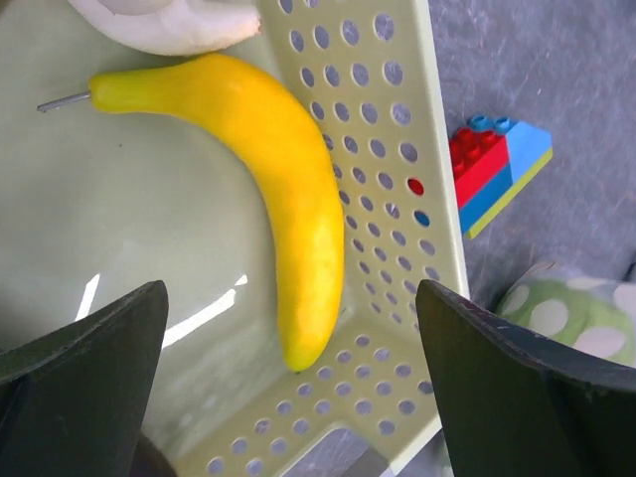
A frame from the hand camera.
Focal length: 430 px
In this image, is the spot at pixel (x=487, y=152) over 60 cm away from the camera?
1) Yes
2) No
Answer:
2
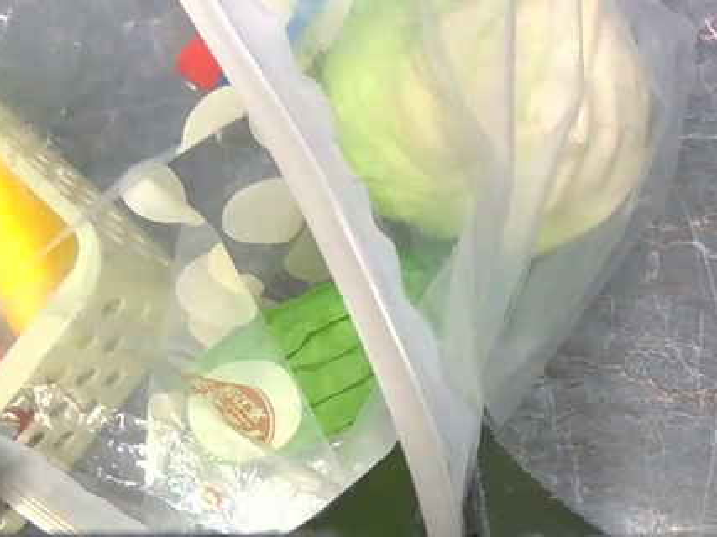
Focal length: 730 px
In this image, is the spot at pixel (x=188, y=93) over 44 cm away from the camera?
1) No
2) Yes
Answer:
1
